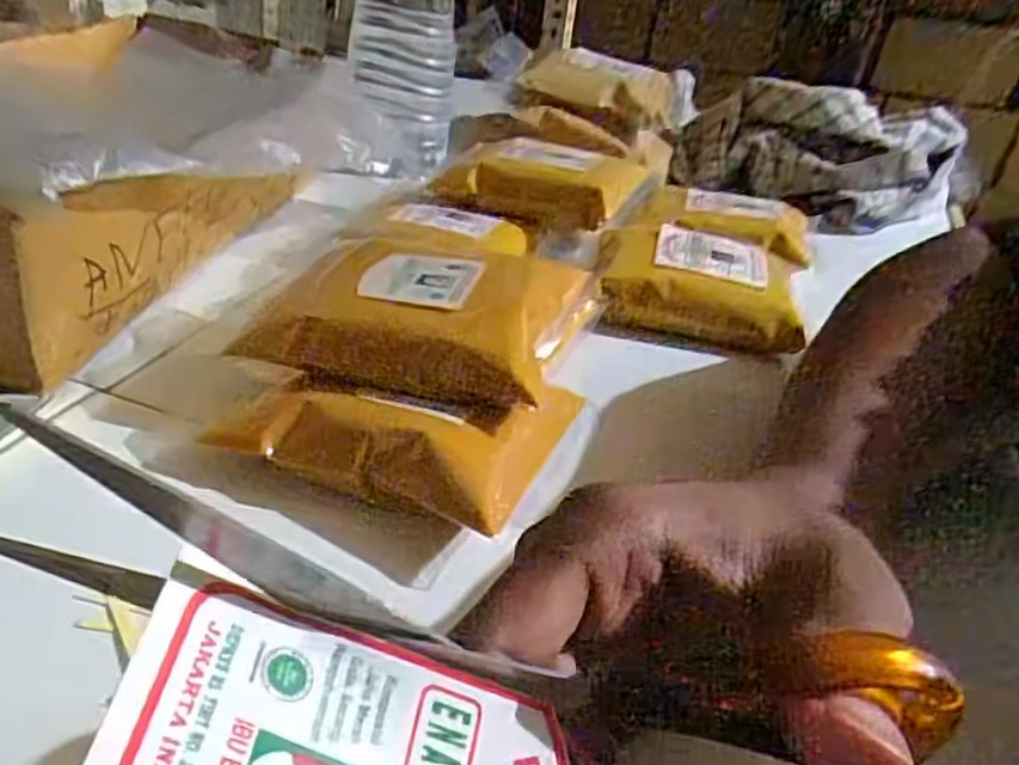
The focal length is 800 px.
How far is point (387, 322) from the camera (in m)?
0.322
